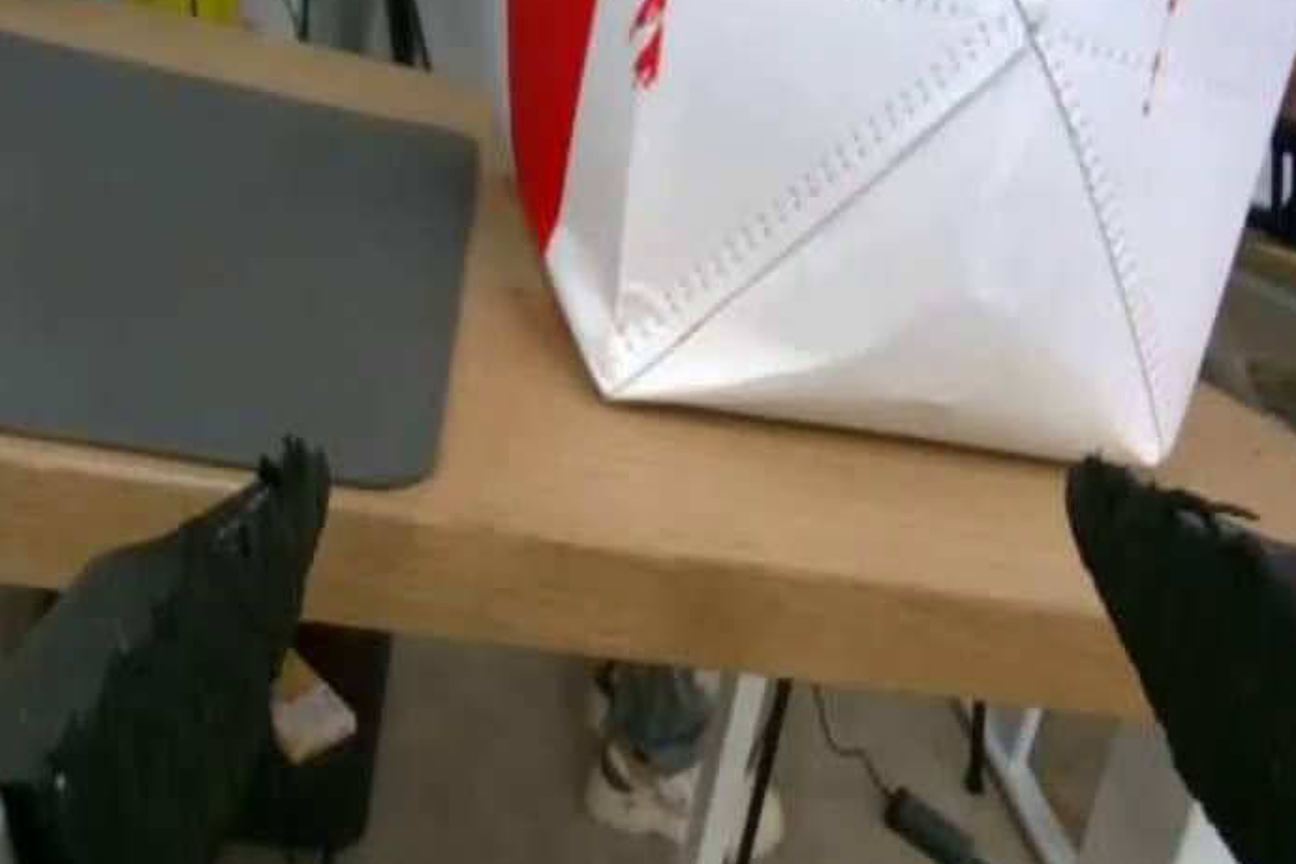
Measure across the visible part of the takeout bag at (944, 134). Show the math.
Real size ≈ 23.2 cm
Opposite edges: (509, 134), (1268, 134)
Size in the image = 1268 − 509 = 759 px
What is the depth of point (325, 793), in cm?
113.0
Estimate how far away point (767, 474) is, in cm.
24.1
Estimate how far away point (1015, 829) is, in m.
1.49
